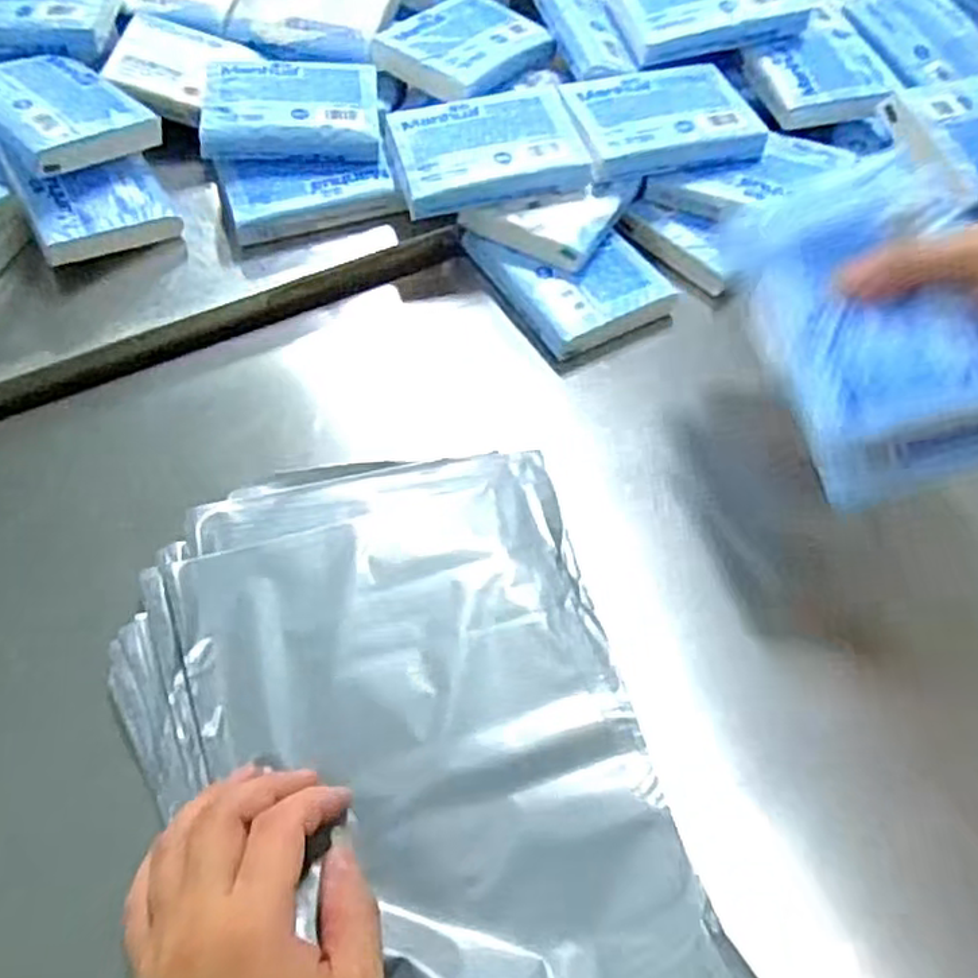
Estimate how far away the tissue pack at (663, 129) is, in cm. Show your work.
Opposite edges: (583, 142), (757, 113)
True size ≈ 11.6 cm
Size in pixels = √((757 − 583)² + (142 − 113)²) = 176 px
Focal length ≈ 850 px
Distance from the camera = focal length × true size / size in pixels = 850 × 11.6 / 176 = 56.0 cm
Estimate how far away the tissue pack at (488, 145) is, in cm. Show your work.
Opposite edges: (392, 170), (580, 134)
True size ≈ 12.4 cm
Size in pixels = √((580 − 392)² + (170 − 134)²) = 191 px
Distance from the camera = focal length × true size / size in pixels = 850 × 12.4 / 191 = 55.2 cm
